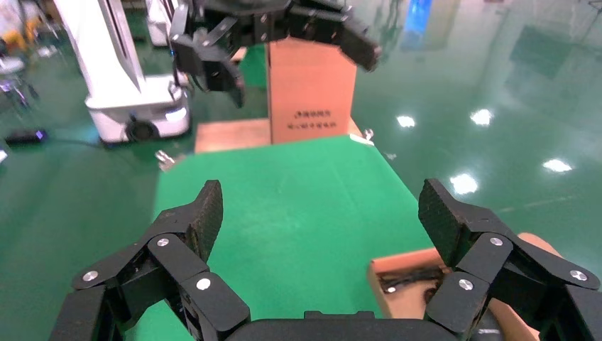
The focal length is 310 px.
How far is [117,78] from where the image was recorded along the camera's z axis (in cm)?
187.2

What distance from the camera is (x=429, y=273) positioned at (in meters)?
0.579

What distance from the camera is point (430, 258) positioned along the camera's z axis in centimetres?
58.6

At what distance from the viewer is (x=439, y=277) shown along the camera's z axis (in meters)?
0.576

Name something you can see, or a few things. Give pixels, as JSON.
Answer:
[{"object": "tall brown carton", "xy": [309, 88]}]

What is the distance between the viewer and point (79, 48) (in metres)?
1.705
